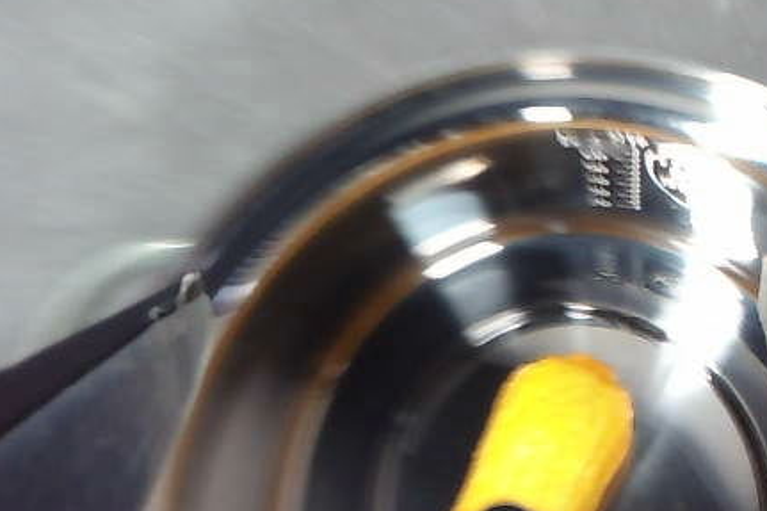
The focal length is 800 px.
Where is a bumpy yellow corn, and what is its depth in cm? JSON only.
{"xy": [552, 453], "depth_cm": 23.6}
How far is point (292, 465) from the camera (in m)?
0.252
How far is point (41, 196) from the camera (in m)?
0.426
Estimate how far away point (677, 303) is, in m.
0.291
